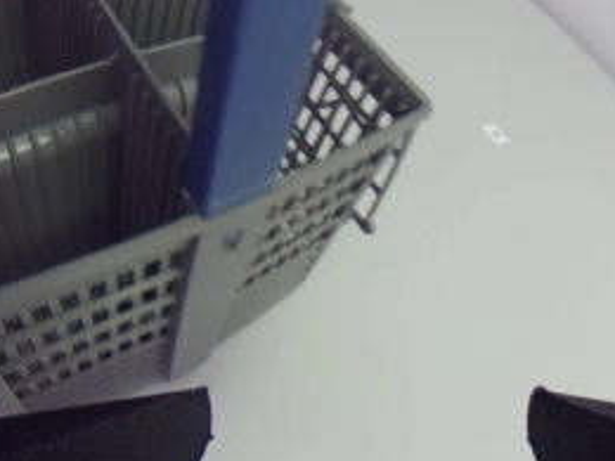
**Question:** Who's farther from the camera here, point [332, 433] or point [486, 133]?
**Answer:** point [486, 133]

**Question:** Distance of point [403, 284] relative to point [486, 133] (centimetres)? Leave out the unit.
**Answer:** 15.6

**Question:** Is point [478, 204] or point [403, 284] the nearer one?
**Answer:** point [403, 284]

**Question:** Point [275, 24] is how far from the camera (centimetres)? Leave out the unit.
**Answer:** 8.5

